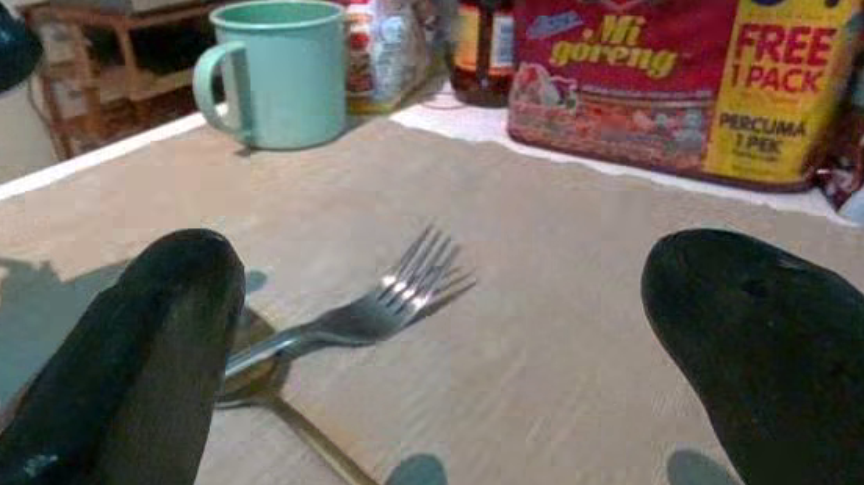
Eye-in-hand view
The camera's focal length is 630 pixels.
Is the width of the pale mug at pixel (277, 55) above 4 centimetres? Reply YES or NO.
YES.
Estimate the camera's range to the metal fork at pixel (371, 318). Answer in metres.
0.243 metres.
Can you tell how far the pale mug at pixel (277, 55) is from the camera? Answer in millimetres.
366 millimetres.
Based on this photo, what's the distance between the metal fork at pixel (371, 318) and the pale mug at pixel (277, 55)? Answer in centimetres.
18.9 centimetres.
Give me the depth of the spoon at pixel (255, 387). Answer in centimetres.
21.1 centimetres.
